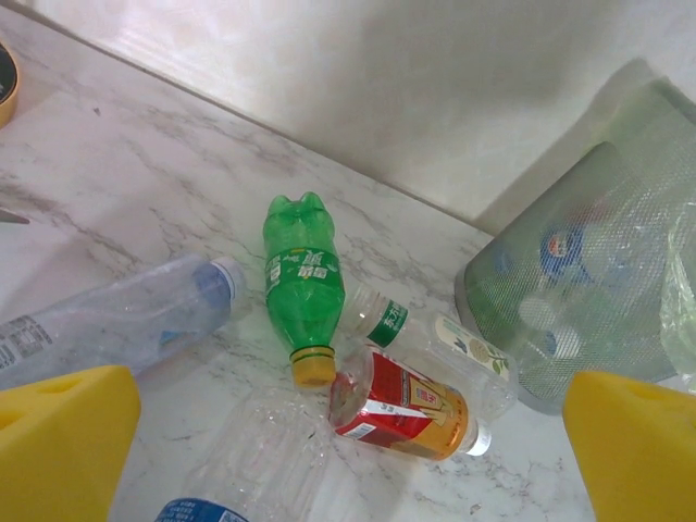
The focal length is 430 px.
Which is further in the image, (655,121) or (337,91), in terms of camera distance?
(337,91)

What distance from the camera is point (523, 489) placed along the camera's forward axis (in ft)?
1.263

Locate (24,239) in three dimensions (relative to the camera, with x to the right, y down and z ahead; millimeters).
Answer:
(-204, -12, 267)

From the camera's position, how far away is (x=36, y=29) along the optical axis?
15.09 inches

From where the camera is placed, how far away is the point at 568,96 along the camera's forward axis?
51.7cm

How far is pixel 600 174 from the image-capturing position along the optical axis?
1.275 ft

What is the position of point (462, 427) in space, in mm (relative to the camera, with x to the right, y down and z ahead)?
(85, 123, 309)

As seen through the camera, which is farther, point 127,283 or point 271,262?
point 271,262

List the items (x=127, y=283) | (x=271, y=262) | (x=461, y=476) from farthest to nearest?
(x=461, y=476), (x=271, y=262), (x=127, y=283)

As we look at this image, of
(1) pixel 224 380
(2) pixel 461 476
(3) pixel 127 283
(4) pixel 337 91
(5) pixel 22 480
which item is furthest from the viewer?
(4) pixel 337 91

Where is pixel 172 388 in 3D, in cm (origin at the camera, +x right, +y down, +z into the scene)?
(-10.9, 8.1, 26.5)

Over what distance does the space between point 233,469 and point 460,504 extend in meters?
0.190

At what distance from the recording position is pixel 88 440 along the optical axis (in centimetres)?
8.0

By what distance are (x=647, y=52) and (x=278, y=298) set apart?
19.84 inches

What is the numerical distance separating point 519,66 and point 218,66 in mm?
335

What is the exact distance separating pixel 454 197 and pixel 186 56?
400 millimetres

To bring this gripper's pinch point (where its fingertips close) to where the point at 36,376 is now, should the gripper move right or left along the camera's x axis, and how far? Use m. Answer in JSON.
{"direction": "left", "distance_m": 0.142}

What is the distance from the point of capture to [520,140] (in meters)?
0.564

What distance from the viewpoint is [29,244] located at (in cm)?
26.8

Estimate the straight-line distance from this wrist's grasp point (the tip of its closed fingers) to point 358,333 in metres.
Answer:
0.273

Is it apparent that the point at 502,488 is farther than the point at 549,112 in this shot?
No

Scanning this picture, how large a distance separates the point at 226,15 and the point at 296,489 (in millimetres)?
417

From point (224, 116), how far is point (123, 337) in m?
0.310

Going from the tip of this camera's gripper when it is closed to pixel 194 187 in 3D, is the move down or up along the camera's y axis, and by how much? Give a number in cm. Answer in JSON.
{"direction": "up", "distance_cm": 9.3}

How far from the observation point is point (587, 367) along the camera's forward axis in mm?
413

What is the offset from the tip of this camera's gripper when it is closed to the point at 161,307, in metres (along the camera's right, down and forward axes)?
(-0.108, -0.002, 0.151)

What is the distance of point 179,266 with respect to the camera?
26.6 cm
